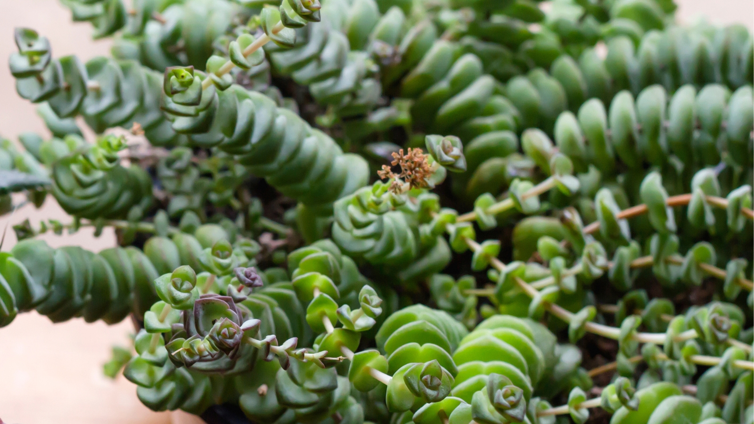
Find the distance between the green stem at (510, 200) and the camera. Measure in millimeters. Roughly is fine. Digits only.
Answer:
312
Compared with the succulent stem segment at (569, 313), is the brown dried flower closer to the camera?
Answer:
yes
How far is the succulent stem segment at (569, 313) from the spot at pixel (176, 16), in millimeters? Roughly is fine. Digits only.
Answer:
170
